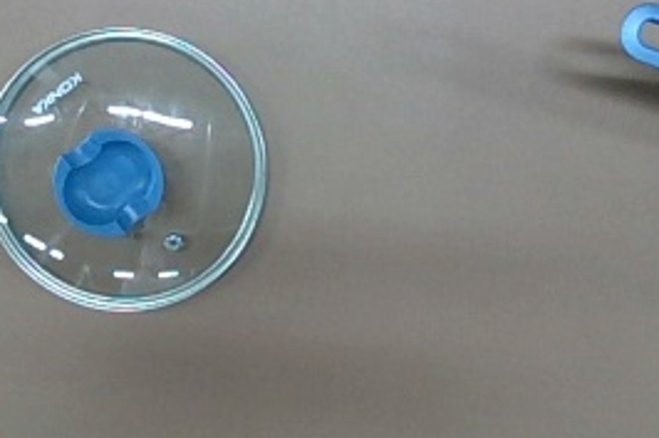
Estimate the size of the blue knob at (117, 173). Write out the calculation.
True size ≈ 5.9 cm
Endpoints: (71, 220), (147, 144)
Size in pixels = √((147 − 71)² + (220 − 144)²) = 107 px
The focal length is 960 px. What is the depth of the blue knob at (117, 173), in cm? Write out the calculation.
Distance = focal length × true size ÷ size in pixels = 960 × 5.9 ÷ 107 = 52.9 cm
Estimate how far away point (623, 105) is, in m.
0.57
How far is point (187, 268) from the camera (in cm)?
58.6
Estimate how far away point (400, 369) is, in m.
0.59
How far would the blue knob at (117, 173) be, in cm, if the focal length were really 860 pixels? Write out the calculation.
Distance = focal length × true size ÷ size in pixels = 860 × 5.9 ÷ 107 = 47.4 cm
